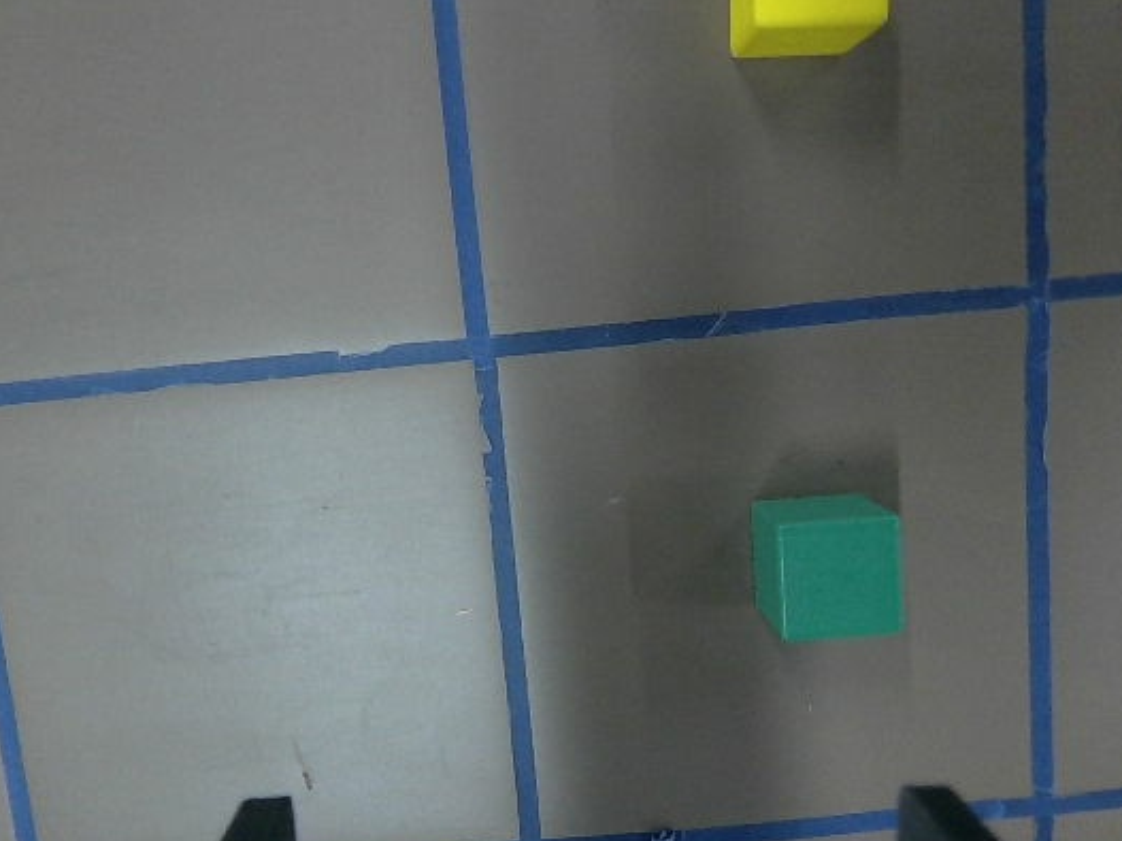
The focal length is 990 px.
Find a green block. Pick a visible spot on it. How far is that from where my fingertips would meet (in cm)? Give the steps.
Where the fingertips would meet: at (589, 813), depth ≈ 16.0 cm
Green block: at (827, 552), depth ≈ 39.5 cm
Ahead = object depth − fingertip depth = 39.5 − 16.0 = 23.5 cm
Right of the fingertips ≈ 11.3 cm
Down from the fingertips ≈ -2.0 cm
Straight-line distance = √(ahead² + right² + down²) = √(23.5² + 11.3² + (-2.0)²) = 26.2 cm
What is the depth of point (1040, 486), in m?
0.439
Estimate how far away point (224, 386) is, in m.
0.437
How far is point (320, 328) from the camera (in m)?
0.433
